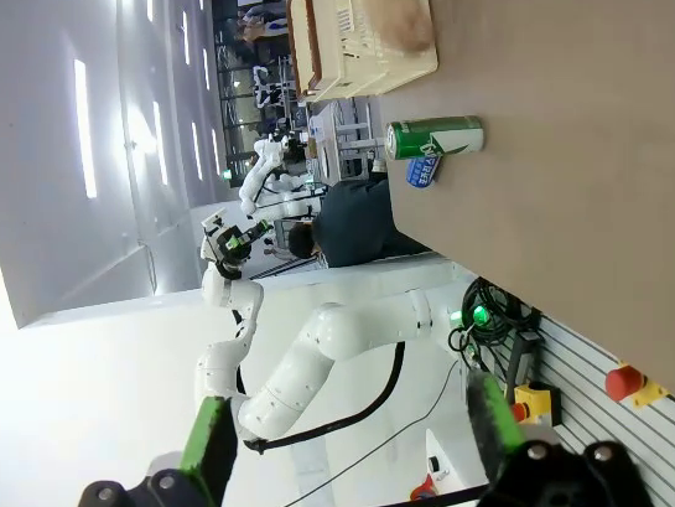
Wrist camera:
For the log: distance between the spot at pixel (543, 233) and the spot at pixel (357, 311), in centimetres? The vector from the spot at pixel (543, 233) to the spot at pixel (357, 311) has a length of 53.0 cm.
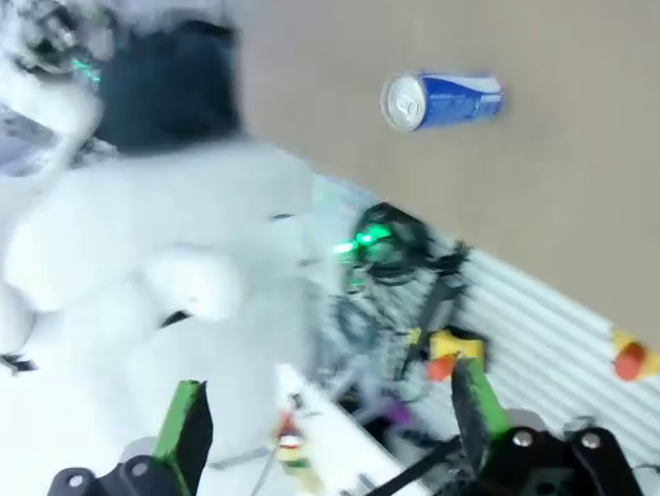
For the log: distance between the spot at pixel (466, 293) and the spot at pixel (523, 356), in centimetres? The vector from the spot at pixel (466, 293) to the spot at pixel (523, 356) has a length of 14.7 cm.
